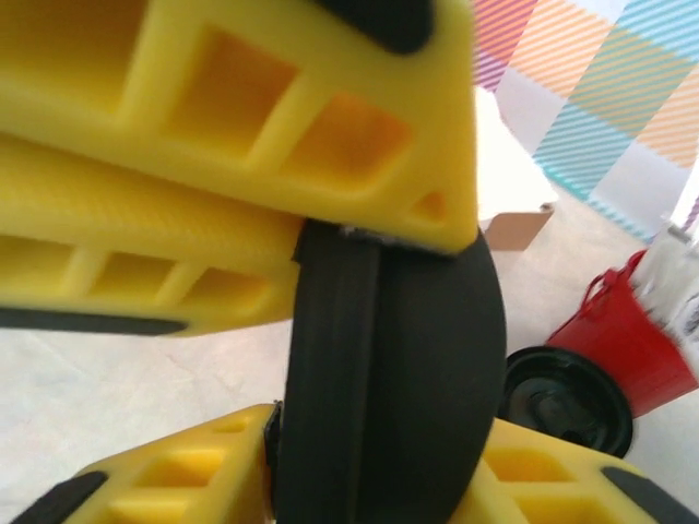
The 3D distance between the spot at pixel x=466, y=369 and the red cup at x=628, y=333 comes to 28.5 centimeters.
Measured point to point, the spot at pixel x=33, y=428 and the black lid at x=404, y=329 are 32.3 centimeters apart.
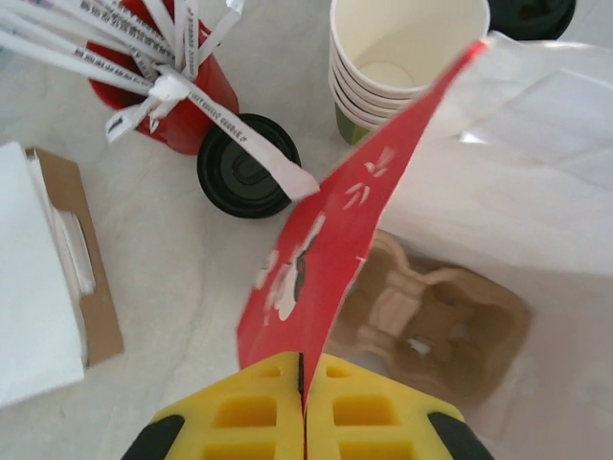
The 3D distance between the brown holder at x=48, y=287 and the loose black lid at x=244, y=172 comes to 19.8 centimeters.
Measured point to point, the brown cardboard cup carrier at x=436, y=316 and the spot at pixel x=266, y=410 are 28.0 centimeters apart.
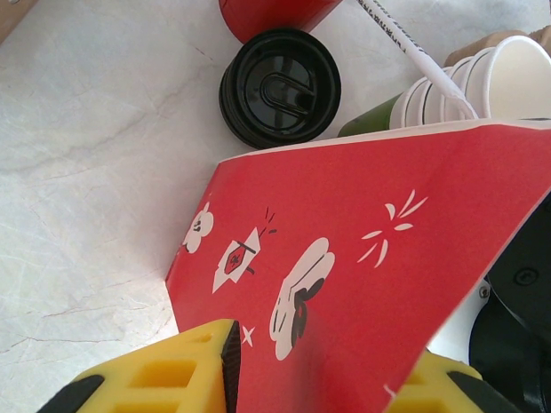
The 3D distance between the spot at pixel x=387, y=107 and the spot at pixel x=367, y=22 comes to 16.2 centimeters.
Measured point to point, the spot at pixel x=167, y=110 and the round black plastic lid at x=280, y=87 are 9.5 centimeters apart.
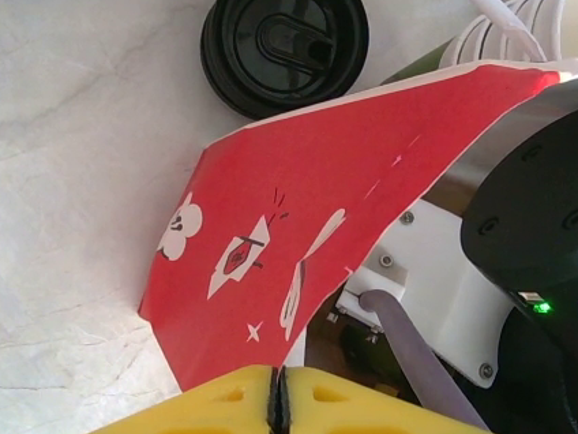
The 3D distance between the spot at pixel x=499, y=418 and the black lid at x=285, y=33 comes to 22.7 centimeters.
Measured point to point, the spot at pixel x=151, y=431 and the spot at pixel x=355, y=67 are 26.9 centimeters apart.
